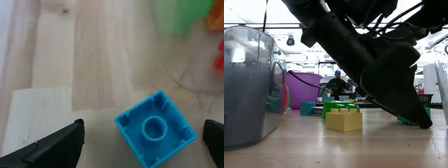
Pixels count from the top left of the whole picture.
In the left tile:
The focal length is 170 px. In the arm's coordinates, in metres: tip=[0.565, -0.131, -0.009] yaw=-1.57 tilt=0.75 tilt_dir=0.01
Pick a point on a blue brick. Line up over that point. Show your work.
Blue brick: pixel (155, 128)
Going straight down, the gripper lands at: (145, 126)
Offset right in the picture ≈ 0.005 m
Offset up in the picture ≈ -0.004 m
Picture right, in the arm's axes = (cos(yaw), sin(yaw)) = (cos(-1.57), sin(-1.57)) = (0.001, -1.000)
Picture up, in the arm's axes = (-sin(yaw), cos(yaw)) = (1.000, 0.001)
Move = offset right * picture right + offset up * picture up = 0.005 * (0.001, -1.000) + (-0.004) * (1.000, 0.001) = (-0.004, -0.005) m
Target = tip + move = (0.565, -0.131) + (-0.004, -0.005) = (0.561, -0.136) m
Length of the move = sqrt((-0.004)^2 + (-0.005)^2) = 0.006 m
Already lined up (within 0.02 m)? 0.006 < 0.02, so yes
